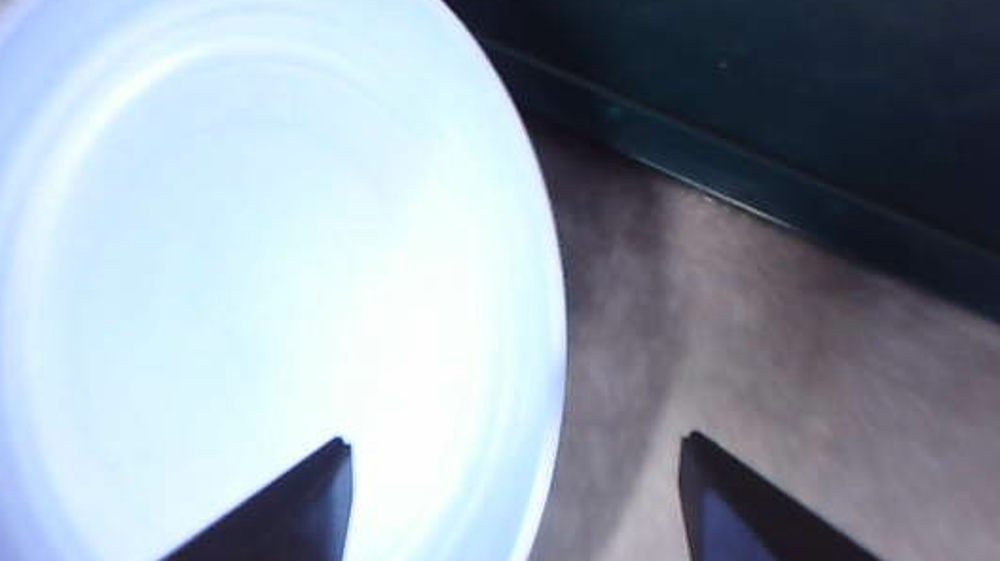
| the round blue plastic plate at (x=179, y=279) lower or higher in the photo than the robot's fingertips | higher |
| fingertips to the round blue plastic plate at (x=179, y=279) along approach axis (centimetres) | 10.6 |
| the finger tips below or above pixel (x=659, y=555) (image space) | above |
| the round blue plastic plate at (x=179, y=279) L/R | left |
